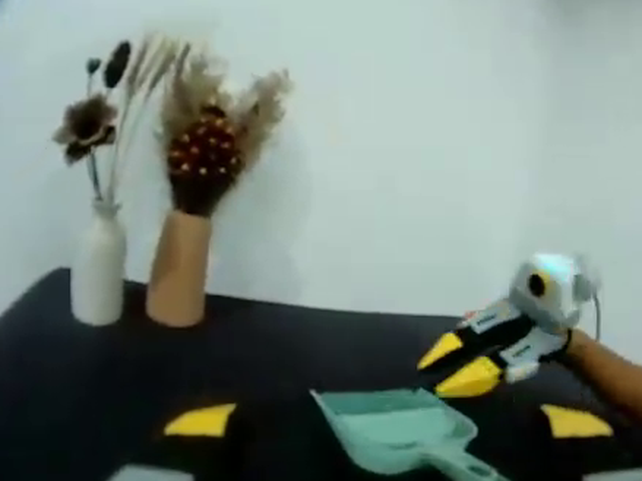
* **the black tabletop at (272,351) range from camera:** 37.4 centimetres
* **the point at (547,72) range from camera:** 80.0 centimetres
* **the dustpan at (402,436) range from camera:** 21.6 centimetres
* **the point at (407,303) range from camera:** 71.4 centimetres
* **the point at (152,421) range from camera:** 18.7 centimetres
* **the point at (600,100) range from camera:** 62.8 centimetres
